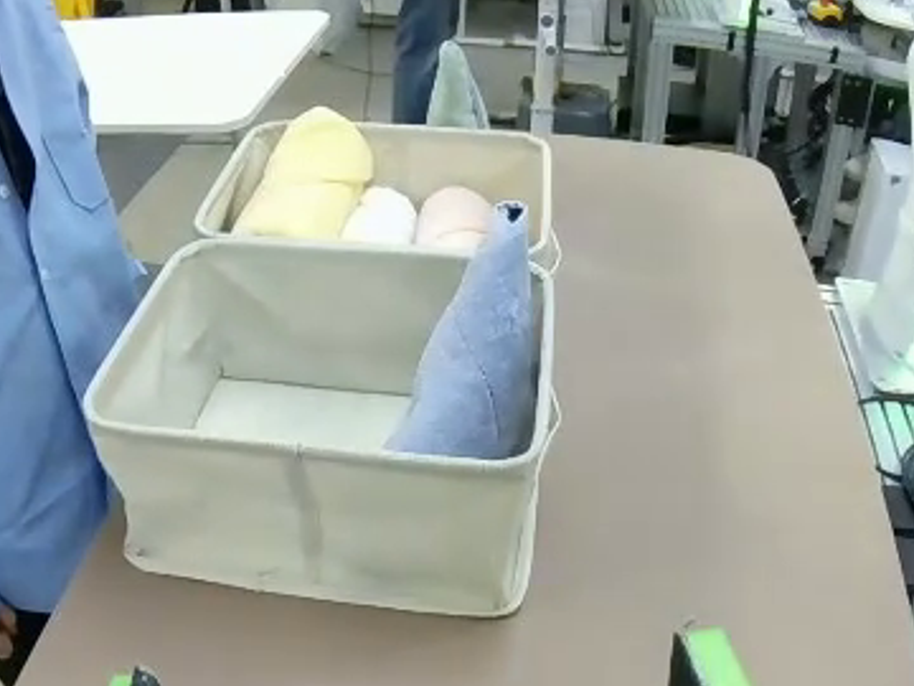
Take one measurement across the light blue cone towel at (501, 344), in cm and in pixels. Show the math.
Real span ≈ 7.1 cm
Opposite edges: (441, 321), (537, 359)
Span in pixels = sqrt((537 - 441)^2 + (359 - 321)^2) = 103 px
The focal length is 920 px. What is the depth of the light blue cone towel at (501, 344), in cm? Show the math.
Distance from the camera = focal length * real span / span in pixels = 920 * 7.1 / 103 = 63.4 cm
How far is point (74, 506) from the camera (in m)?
0.842
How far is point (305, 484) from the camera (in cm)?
53.4
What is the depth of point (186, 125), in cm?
127.1
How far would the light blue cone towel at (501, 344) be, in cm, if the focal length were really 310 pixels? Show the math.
Distance from the camera = focal length * real span / span in pixels = 310 * 7.1 / 103 = 21.4 cm
